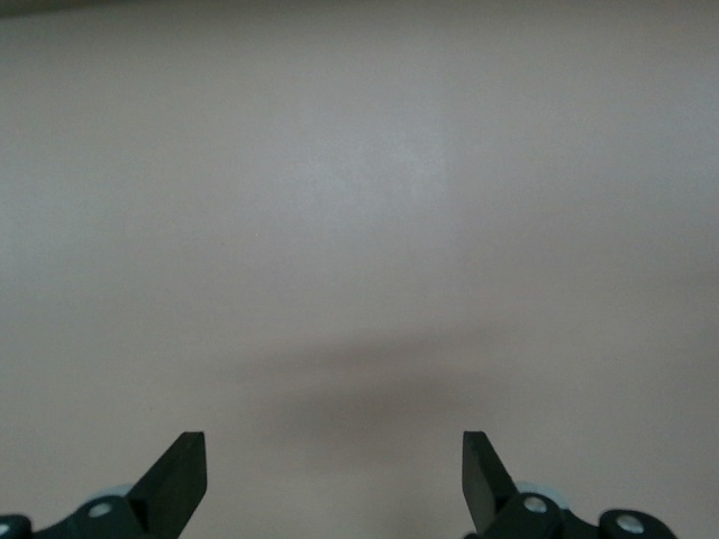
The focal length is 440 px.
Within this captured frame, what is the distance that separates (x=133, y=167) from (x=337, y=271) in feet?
1.018

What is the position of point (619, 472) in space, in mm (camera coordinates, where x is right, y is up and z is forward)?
(365, -282, 614)

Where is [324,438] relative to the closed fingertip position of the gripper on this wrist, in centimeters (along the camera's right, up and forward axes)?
(-4.5, -17.0, 45.1)

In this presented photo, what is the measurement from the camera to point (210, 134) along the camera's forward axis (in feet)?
1.905

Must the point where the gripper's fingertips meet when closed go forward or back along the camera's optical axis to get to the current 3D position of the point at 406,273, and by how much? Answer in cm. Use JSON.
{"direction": "forward", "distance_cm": 43.0}

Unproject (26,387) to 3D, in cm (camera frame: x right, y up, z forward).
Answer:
(-47.8, -16.1, 61.3)

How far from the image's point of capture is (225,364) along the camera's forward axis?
0.607m

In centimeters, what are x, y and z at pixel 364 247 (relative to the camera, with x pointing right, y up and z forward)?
(0.2, 3.6, 59.2)

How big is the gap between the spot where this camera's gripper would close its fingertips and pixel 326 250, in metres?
0.441

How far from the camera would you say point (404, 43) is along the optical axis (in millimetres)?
568

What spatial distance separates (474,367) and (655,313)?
0.260 meters

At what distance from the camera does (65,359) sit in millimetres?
609

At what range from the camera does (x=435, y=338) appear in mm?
602

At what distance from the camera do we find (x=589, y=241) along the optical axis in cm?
58.9

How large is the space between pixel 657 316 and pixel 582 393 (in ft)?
0.487

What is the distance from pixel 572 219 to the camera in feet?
1.923

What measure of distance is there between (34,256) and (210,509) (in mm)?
434

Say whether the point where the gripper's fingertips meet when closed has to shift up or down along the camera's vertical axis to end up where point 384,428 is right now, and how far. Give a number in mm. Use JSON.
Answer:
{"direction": "down", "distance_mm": 155}

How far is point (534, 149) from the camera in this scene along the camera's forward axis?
57.9 centimetres

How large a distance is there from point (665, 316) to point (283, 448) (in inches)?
22.21

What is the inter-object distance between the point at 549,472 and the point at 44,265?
0.767m

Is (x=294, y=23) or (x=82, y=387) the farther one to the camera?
(x=82, y=387)

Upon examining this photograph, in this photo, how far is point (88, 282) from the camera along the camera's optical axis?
600mm
